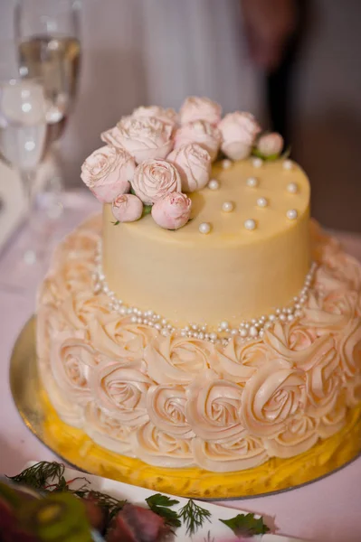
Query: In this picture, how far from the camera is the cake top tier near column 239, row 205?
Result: 74.3 centimeters
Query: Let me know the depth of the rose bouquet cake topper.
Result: 73.9 centimeters
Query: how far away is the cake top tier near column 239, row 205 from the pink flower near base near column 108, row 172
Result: 10.4 centimeters
